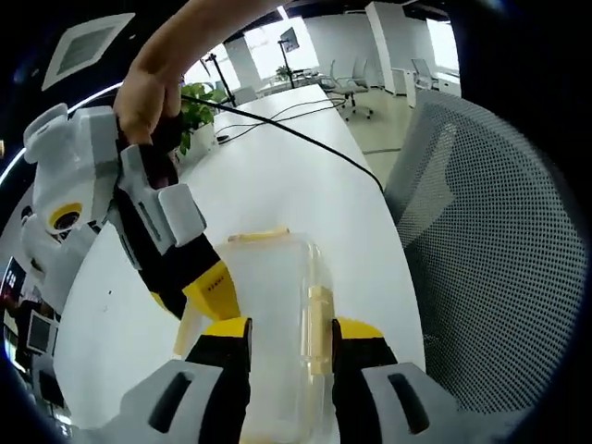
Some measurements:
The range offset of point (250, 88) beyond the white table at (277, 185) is 2281 mm.
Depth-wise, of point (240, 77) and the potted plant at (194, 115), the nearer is the potted plant at (194, 115).
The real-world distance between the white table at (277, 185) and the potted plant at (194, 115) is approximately 494 mm.
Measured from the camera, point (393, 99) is 3115 mm away.
